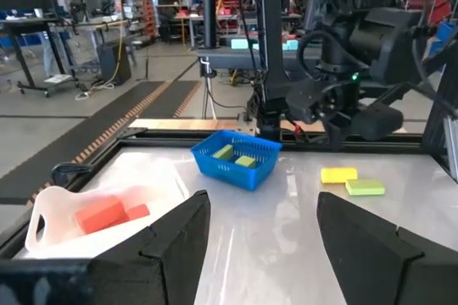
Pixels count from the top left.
### Give the two-axis move, ignoring depth, that centers the gripper on the small red rectangular block at (138, 210). Use centimeters.
left by 16.9, down by 17.2

### can u tell if the green block at (360, 186) is left or right of gripper
right

### By how much should the gripper move forward to bring its tips level with the green block at (360, 186), in centimeters?
34.8

